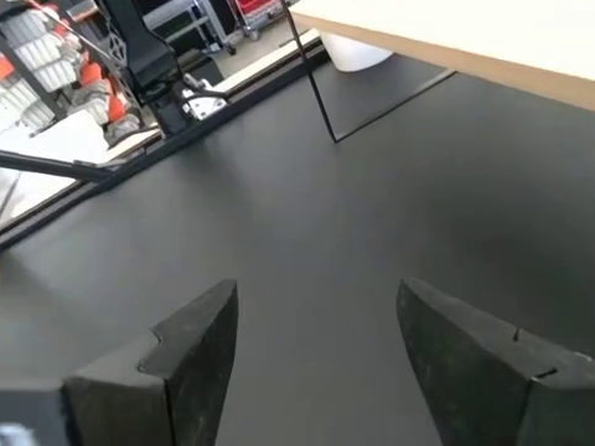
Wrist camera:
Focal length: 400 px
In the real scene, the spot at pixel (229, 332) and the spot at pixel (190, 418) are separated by 1.0 inches, point to point.
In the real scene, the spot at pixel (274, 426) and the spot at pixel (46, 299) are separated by 14.0 inches, point to point.
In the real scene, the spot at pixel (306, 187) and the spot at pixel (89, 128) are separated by 87.4 inches, point to point.
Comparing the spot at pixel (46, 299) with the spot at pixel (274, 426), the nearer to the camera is the spot at pixel (274, 426).
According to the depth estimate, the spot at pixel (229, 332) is 3.6 inches from the camera.
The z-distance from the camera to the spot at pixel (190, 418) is 2.6 inches.
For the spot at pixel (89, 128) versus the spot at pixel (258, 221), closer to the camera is the spot at pixel (258, 221).
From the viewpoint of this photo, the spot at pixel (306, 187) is 16.3 inches away.
